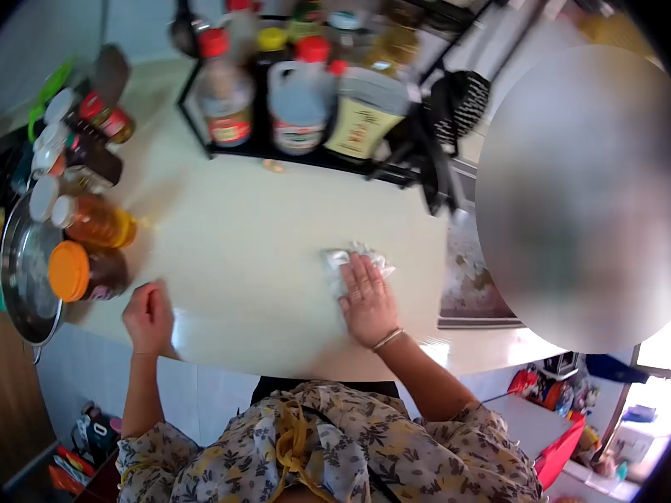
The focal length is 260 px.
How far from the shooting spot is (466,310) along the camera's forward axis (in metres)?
0.69

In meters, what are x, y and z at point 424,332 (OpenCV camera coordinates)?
(0.177, 0.158, 0.469)

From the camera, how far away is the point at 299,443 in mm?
182

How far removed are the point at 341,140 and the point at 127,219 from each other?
0.38 m

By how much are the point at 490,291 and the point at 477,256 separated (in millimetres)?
133

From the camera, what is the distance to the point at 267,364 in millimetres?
431

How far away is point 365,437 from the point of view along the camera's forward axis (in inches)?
7.73

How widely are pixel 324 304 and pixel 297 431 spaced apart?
0.23 meters

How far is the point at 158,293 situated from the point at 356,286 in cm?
33.0

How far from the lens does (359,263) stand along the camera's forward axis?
41.8cm

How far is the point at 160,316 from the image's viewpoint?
1.107ft

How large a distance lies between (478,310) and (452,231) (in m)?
0.26

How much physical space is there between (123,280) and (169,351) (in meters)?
0.15

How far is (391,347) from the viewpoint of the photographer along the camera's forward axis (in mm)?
376

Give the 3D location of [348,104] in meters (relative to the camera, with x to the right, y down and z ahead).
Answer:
(0.017, -0.169, 0.261)

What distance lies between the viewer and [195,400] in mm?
1087

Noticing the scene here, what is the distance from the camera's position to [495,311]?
714mm

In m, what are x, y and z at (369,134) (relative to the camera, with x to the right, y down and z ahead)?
(0.045, -0.153, 0.311)
